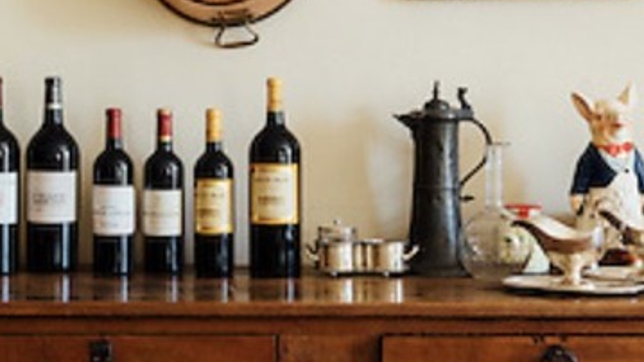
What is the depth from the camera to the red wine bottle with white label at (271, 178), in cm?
286.9
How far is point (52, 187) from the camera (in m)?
2.88
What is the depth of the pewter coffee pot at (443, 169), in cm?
289.3
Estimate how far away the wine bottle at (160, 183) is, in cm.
289.1
